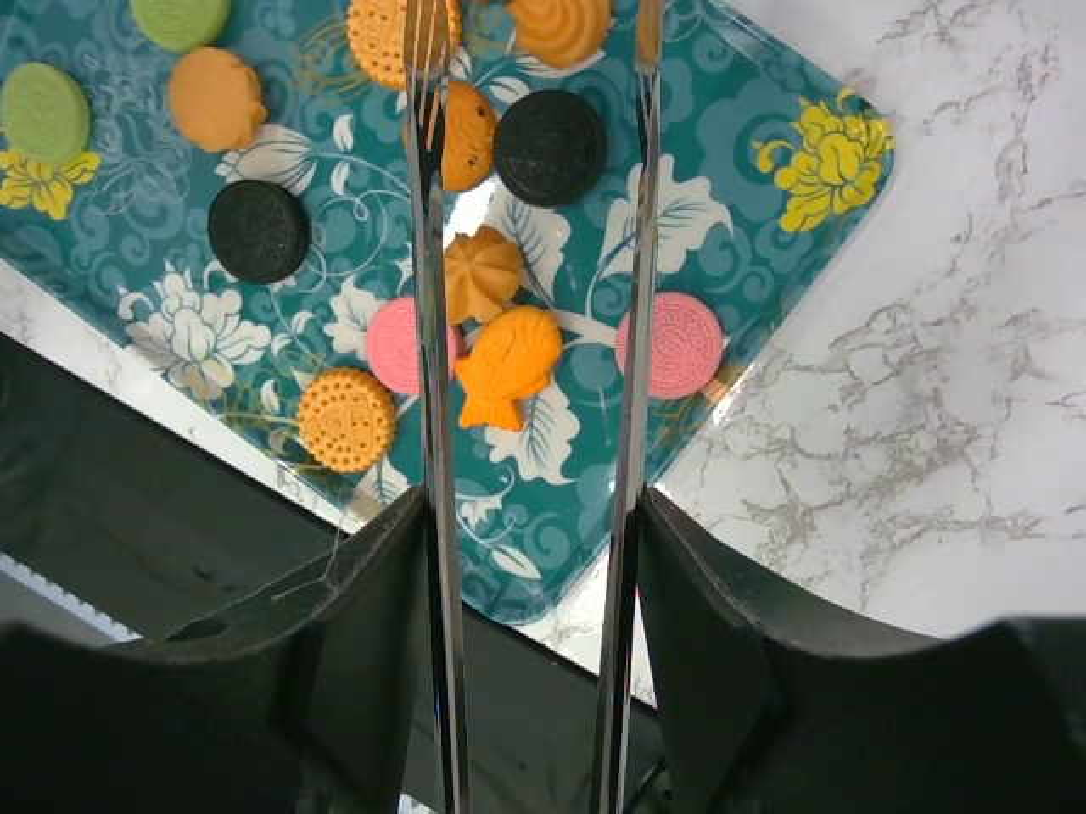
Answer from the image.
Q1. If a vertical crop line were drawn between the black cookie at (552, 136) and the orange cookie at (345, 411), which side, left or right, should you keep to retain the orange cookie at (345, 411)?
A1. left

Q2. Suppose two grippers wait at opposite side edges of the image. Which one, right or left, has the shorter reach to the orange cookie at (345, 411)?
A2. left

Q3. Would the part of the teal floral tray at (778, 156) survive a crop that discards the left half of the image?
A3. yes

